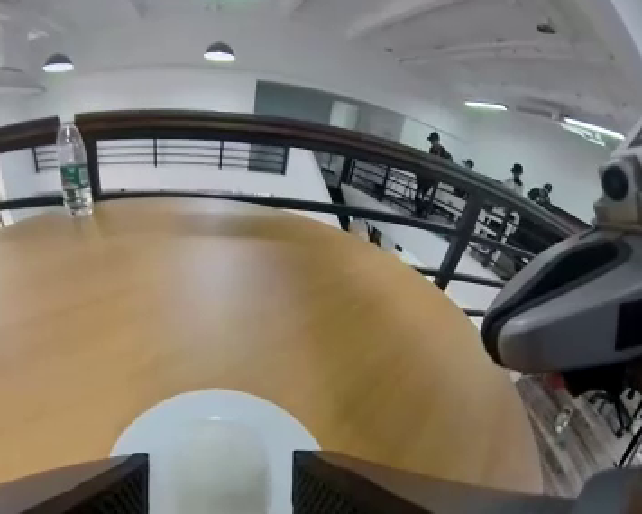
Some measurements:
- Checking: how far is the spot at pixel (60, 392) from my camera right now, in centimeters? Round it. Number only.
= 13
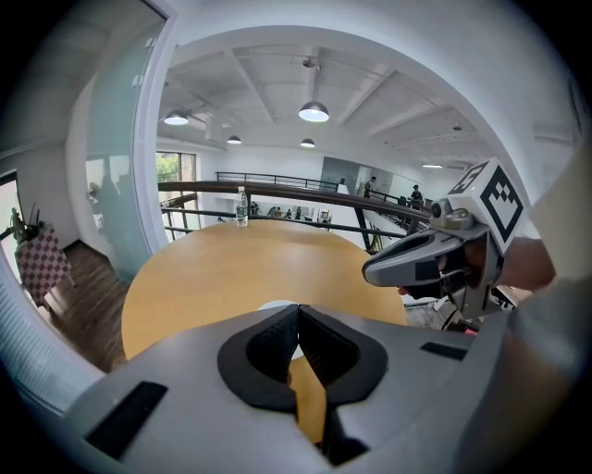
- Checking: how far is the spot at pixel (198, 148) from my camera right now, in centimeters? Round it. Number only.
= 440
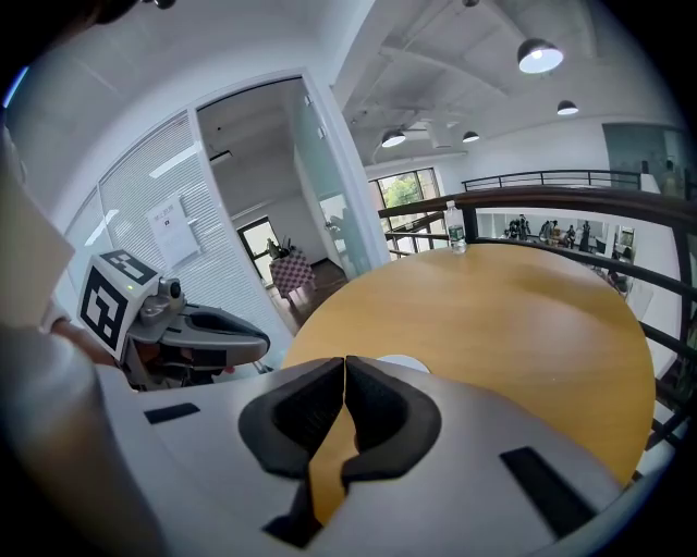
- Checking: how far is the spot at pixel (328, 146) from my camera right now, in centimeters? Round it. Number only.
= 111
